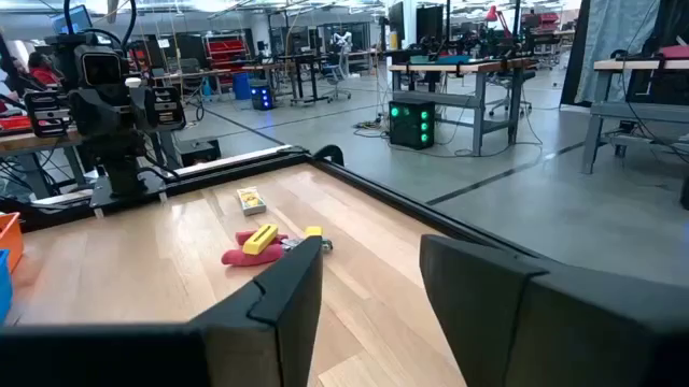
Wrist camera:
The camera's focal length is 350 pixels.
Distance of pixel (285,54) relative to pixel (401,344) in centimetres? Answer in a sentence. Answer: The segment joining pixel (401,344) and pixel (285,54) has a length of 536.4 centimetres.
Distance of pixel (215,108) relative to pixel (363,242) in centimetres? Answer in a sentence. Answer: The segment joining pixel (363,242) and pixel (215,108) has a length of 541.4 centimetres.
Distance of pixel (546,144) relative to pixel (129,201) in centimetres? Answer in a sentence. Answer: The segment joining pixel (129,201) and pixel (546,144) has a length of 372.8 centimetres.
Is pixel (363,242) nearer to the camera than pixel (215,108), or the other way round? Answer in a sentence. Answer: Of the two, pixel (215,108) and pixel (363,242), the one nearest the camera is pixel (363,242).
Tell me if pixel (279,289) is beyond 14 centimetres from the camera. Answer: no
Please report the distance between the lens and pixel (285,54). Report lengths in centimetres. Answer in a sentence. Answer: From the lens, pixel (285,54) is about 513.4 centimetres away.
Looking at this photo, is pixel (129,201) or pixel (401,344) farther from where the picture was taken? Answer in a sentence. Answer: Comparing pixel (401,344) and pixel (129,201), the more distant object is pixel (129,201).
From the camera, how far is pixel (546,144) in centimetres? Answer in a sentence. Answer: In camera coordinates, pixel (546,144) has a depth of 344.3 centimetres.
